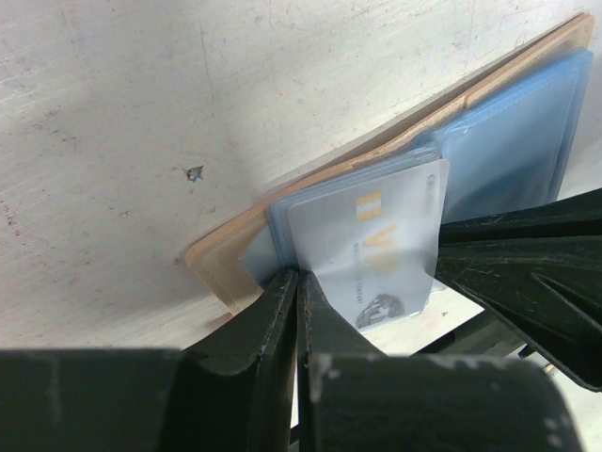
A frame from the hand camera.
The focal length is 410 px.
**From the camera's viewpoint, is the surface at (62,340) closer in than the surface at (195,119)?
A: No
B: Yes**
A

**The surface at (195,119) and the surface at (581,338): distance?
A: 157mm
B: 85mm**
A

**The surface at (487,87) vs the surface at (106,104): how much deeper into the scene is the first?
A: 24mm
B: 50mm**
B

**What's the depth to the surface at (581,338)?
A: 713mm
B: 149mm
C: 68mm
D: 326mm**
B

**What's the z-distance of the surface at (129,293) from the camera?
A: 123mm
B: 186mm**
A

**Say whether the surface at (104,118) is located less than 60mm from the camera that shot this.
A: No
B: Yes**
A

